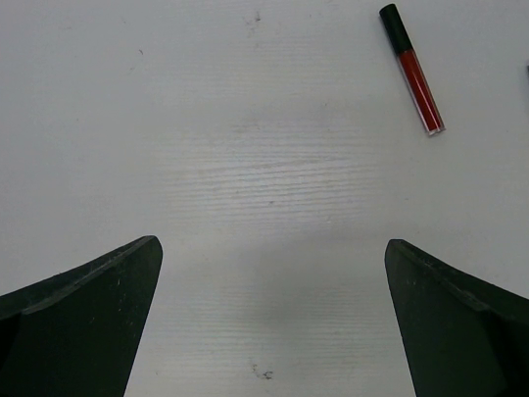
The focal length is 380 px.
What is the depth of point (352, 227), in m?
0.29
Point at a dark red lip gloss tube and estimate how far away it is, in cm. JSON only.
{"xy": [394, 26], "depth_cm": 28.3}
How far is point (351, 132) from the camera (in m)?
0.29
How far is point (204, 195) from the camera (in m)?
0.29
